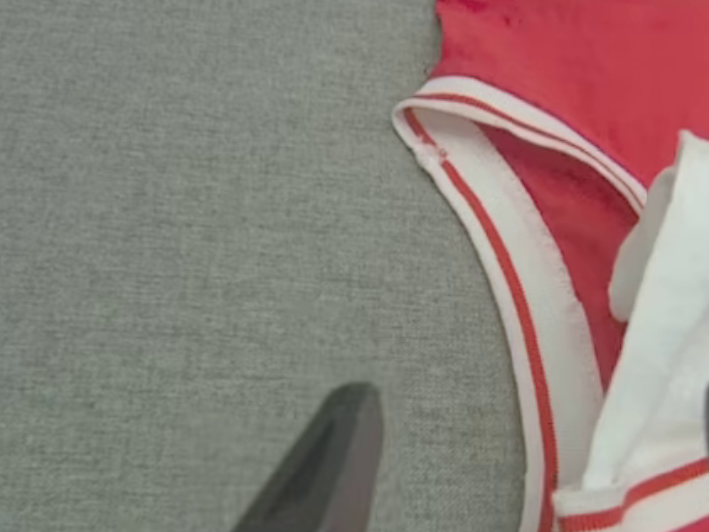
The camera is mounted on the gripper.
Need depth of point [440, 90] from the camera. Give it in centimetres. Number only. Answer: 24.8
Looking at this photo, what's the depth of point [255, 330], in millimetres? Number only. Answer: 213
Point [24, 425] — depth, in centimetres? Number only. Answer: 19.8
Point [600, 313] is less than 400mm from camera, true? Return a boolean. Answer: True
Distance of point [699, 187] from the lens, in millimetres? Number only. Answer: 172
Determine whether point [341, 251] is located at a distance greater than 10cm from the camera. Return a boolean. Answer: True
